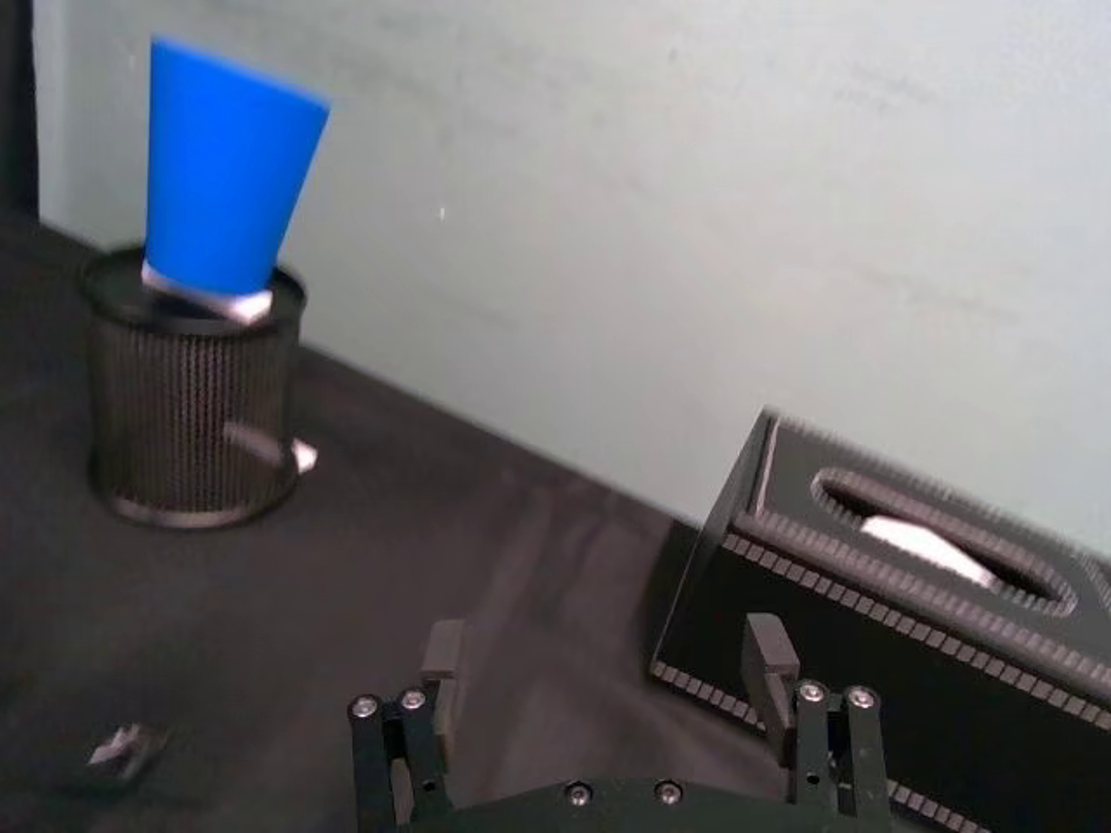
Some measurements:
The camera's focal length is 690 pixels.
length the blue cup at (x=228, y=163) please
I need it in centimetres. Probably 8.7 cm.
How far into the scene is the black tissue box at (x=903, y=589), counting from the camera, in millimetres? That's 251 mm.
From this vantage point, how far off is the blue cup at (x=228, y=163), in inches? Close to 9.5 in.
